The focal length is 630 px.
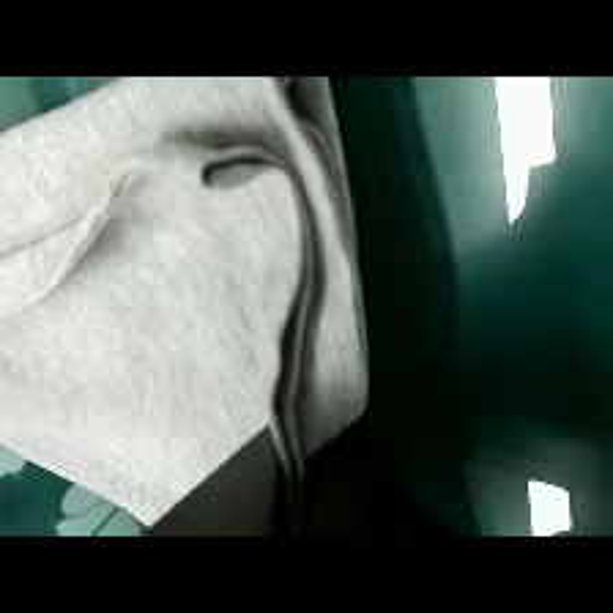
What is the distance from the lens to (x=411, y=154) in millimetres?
135

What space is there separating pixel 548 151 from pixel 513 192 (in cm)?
1.0

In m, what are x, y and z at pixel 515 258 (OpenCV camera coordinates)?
(0.052, -0.017, 0.130)

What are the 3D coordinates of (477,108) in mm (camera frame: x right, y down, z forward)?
(41, -45, 122)

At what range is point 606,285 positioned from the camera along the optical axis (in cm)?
12.2

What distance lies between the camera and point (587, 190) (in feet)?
0.385

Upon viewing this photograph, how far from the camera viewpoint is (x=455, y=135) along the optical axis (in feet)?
0.417

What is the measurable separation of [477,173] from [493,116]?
0.011m

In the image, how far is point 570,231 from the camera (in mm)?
122

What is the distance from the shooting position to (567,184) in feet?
0.390

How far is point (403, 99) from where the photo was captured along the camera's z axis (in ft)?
0.429

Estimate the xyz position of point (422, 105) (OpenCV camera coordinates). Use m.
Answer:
(0.032, -0.048, 0.128)

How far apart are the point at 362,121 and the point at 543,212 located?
4.3 cm

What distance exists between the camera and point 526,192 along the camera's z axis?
0.406 ft

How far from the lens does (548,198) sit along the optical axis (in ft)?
0.399
